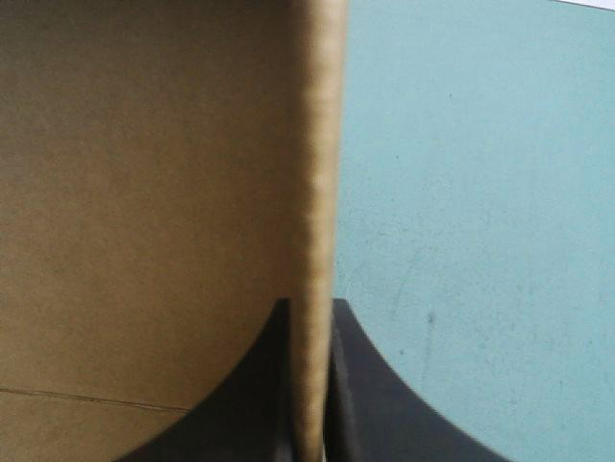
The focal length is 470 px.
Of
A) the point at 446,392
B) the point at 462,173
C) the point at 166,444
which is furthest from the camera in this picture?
the point at 462,173

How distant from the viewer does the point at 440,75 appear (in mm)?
473

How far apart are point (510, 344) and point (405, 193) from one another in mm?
151

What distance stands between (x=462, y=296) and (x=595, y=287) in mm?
117

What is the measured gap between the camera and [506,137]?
45.4 centimetres

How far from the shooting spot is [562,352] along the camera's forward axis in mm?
391

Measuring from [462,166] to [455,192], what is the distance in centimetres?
2.8

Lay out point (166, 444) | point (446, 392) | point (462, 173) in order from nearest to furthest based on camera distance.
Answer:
point (166, 444) < point (446, 392) < point (462, 173)

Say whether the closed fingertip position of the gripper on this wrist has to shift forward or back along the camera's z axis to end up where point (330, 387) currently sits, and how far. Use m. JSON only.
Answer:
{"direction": "back", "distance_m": 0.038}

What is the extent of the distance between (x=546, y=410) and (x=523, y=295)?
0.09 meters

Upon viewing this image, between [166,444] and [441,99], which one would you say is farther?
[441,99]

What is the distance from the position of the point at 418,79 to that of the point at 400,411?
0.44m

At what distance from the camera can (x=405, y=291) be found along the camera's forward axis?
0.40 m

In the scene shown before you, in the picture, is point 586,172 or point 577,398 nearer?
point 577,398

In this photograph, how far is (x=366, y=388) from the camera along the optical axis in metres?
0.08

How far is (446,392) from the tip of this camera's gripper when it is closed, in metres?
0.30

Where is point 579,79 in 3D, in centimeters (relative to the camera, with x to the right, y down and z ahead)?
(27.5, -12.9, 48.1)

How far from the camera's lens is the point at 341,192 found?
1.400 ft

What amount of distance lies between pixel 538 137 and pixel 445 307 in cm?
19.3

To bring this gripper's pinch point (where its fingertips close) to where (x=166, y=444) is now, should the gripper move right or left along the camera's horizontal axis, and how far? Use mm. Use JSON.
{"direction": "left", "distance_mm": 20}

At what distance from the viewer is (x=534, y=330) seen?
39.6 cm

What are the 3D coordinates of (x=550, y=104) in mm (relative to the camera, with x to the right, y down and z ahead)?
(239, -102, 469)

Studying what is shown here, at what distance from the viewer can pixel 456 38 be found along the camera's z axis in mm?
490

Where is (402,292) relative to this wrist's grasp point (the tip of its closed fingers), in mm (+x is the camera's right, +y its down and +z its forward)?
(79, 38, 278)

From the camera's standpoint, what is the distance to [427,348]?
0.39m

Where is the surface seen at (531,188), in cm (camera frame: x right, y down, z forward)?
(20.7, -1.9, 43.8)

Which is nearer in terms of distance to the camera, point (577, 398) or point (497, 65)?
point (577, 398)
